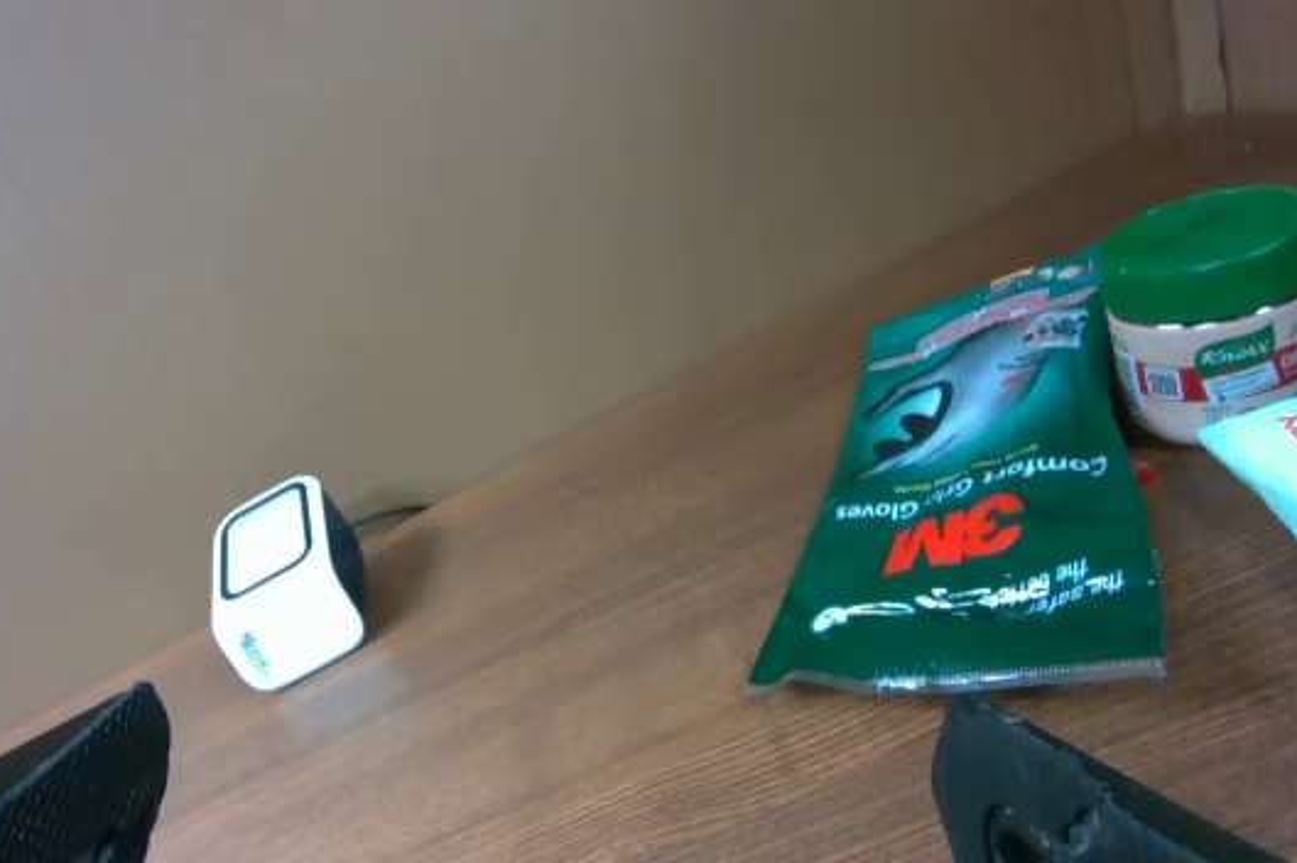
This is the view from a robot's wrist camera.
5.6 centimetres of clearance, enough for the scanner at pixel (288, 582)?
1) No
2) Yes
1) No
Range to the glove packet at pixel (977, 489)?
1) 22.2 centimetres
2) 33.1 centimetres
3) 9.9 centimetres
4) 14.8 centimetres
2) 33.1 centimetres
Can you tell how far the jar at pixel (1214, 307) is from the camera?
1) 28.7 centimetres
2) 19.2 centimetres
1) 28.7 centimetres
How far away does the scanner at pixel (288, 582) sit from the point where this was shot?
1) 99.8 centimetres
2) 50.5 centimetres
2) 50.5 centimetres
